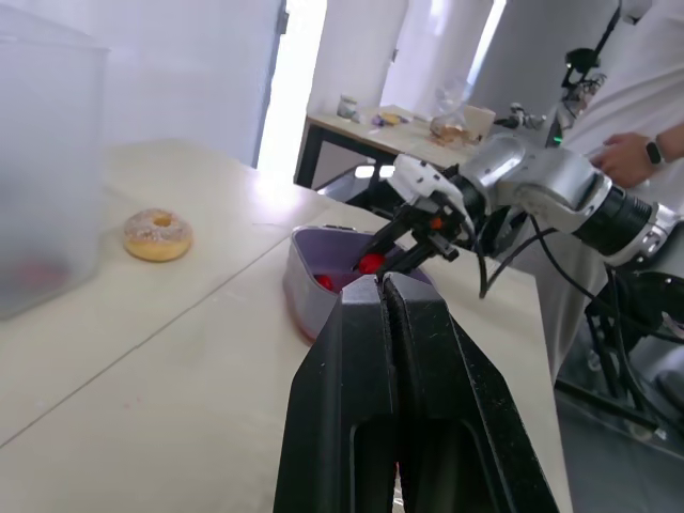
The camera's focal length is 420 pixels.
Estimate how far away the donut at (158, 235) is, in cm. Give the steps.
True size ≈ 7.3 cm
Edge pixels: (124, 235), (191, 235)
Size in the image = 191 - 124 = 67 px
Depth = focal length × true size / size in the image = 420 × 7.3 / 67 = 45.8 cm
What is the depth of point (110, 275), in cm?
44.1
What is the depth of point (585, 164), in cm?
36.6
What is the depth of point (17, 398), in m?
0.296
